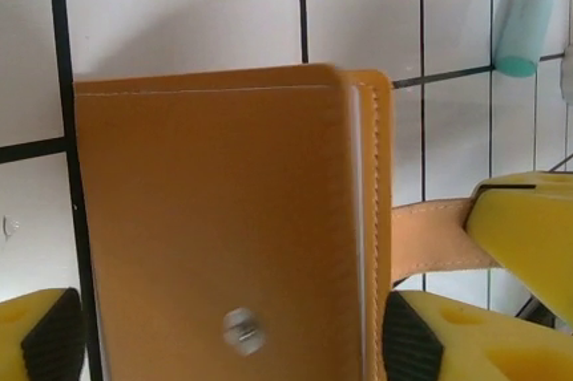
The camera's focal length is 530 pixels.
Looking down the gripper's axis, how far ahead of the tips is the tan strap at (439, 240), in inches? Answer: Approximately 2.2 inches.
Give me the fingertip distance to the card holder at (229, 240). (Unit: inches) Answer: Close to 0.6 inches.
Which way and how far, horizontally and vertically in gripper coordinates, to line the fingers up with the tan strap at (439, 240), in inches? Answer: In the gripper frame, pointing the fingers straight at the tan strap at (439, 240) calls for a shift of 2.4 inches to the right and 1.1 inches down.
